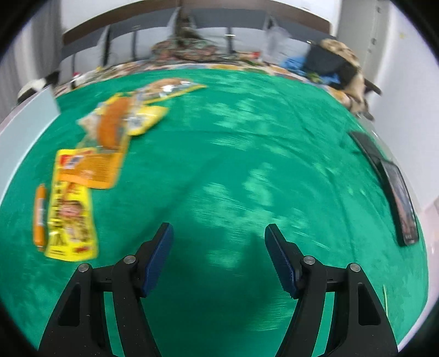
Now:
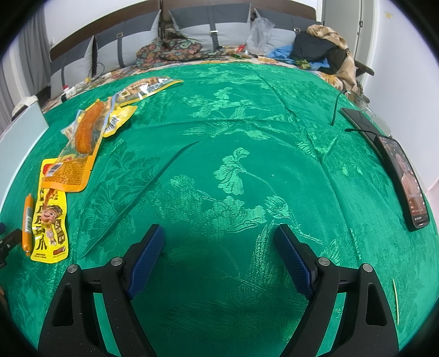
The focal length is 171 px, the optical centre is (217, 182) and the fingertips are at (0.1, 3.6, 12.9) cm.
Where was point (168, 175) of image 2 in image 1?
[201, 182]
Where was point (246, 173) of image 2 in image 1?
[271, 186]
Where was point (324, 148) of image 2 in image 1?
[334, 169]
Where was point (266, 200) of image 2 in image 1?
[289, 211]
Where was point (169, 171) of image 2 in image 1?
[202, 178]
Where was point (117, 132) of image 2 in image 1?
[146, 132]
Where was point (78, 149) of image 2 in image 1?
[101, 144]
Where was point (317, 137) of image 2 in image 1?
[328, 157]
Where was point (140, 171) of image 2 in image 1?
[173, 175]
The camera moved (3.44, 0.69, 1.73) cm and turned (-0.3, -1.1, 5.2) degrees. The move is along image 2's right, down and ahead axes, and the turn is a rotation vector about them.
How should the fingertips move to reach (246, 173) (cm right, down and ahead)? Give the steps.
Match in image 1: (271, 186)
Lens distortion: too large to triangulate
Estimated depth ≈ 15.5 cm
Right of the camera = (x - centre x) × depth / focal length = (246 - 217) × 15.5 / 171 = 2.6 cm
Down from the camera = (y - centre y) × depth / focal length = (173 - 182) × 15.5 / 171 = -0.8 cm
Offset = (right, down, depth) - fingertips = (2.6, -0.8, 15.5) - (0.1, 3.6, 12.9) = (2.5, -4.4, 2.6) cm
Is that point where the fingertips would close? no
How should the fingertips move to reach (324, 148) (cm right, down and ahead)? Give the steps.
Match in image 1: (334, 169)
Lens distortion: too large to triangulate
Estimated depth ≈ 17.9 cm
Right of the camera ≈ 13.4 cm
Down from the camera ≈ -4.3 cm
Offset = (right, down, depth) - fingertips = (13.4, -4.3, 17.9) - (0.1, 3.6, 12.9) = (13.3, -7.9, 5.0) cm
Is that point where the fingertips would close? no
